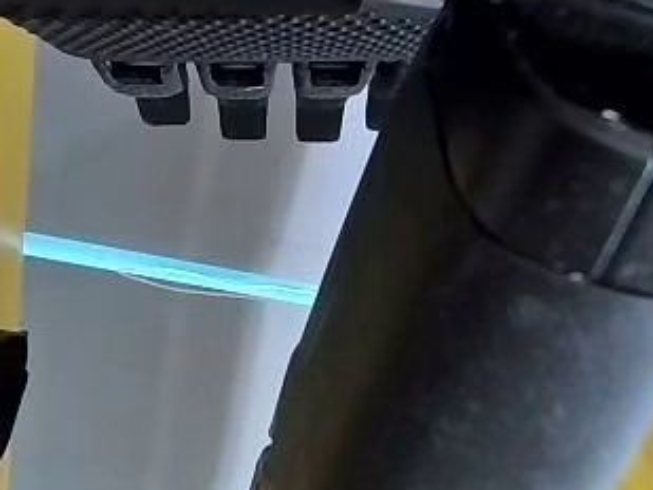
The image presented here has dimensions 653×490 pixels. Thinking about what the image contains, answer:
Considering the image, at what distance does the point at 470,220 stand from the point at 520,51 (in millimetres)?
19

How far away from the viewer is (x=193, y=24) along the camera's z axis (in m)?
0.09

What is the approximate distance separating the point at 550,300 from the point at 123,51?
0.229 ft

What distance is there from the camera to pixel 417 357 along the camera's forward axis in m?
0.08

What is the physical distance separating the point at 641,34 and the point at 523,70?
1.0cm

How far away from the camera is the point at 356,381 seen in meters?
0.08

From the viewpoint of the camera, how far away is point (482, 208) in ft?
0.22

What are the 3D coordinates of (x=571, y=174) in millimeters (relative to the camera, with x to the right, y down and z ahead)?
(23, -7, 61)

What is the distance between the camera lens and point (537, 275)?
6.9cm

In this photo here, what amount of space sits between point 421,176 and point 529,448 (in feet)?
0.11

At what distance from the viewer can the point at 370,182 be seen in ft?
0.25

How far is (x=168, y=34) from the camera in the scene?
0.300 ft

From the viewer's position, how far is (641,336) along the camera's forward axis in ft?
0.24

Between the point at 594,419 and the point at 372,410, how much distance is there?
0.03 metres

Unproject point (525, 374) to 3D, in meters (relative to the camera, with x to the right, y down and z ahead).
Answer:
(0.022, 0.014, 0.074)

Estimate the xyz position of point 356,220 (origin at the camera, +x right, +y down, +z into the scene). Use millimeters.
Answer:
(4, -3, 78)

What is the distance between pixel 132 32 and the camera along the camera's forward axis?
9.0 centimetres
